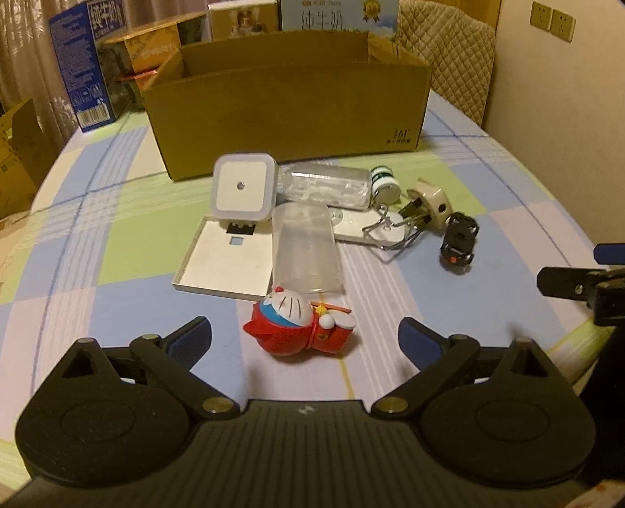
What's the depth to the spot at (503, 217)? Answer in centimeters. 30.6
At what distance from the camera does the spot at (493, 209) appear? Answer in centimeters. 31.5
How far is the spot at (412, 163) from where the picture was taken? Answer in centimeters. 36.8
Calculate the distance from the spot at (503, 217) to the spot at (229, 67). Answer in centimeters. 46.8
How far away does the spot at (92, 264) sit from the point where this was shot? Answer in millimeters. 259
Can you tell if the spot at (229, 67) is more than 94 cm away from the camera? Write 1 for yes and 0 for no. 0
